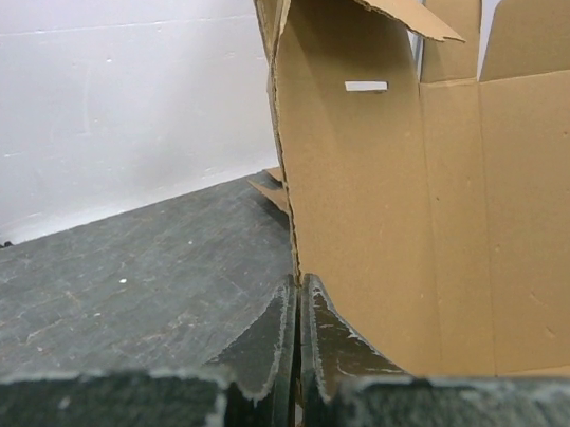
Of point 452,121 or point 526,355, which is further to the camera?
point 526,355

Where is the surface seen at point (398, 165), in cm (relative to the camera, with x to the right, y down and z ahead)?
(6.9, -2.9, 27.7)

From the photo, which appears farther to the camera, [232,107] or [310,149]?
[232,107]

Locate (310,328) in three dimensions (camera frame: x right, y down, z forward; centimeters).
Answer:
(0.5, 2.5, 9.7)

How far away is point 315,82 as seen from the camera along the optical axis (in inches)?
7.69

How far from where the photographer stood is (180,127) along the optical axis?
2.238 feet

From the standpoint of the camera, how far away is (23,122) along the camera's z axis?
1.845 ft

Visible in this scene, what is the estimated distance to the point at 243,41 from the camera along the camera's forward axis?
68.7 centimetres

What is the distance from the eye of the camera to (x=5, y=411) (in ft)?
0.105

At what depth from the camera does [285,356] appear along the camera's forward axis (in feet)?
0.274

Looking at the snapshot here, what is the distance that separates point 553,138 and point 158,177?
529mm

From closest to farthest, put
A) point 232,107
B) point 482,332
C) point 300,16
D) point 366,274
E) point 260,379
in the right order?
point 260,379
point 300,16
point 366,274
point 482,332
point 232,107

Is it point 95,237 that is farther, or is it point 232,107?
point 232,107

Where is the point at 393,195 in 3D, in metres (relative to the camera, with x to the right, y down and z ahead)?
(0.065, -0.011, 0.271)

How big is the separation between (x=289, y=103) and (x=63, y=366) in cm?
35.6

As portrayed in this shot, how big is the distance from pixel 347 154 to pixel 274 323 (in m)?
0.135

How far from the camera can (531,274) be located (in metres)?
0.357

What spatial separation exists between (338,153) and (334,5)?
68 mm

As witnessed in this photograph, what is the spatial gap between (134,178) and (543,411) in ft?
2.255

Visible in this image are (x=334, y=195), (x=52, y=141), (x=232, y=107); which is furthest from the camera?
(x=232, y=107)

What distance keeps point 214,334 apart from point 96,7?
0.411m

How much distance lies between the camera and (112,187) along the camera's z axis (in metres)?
0.659

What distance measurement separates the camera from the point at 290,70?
178mm
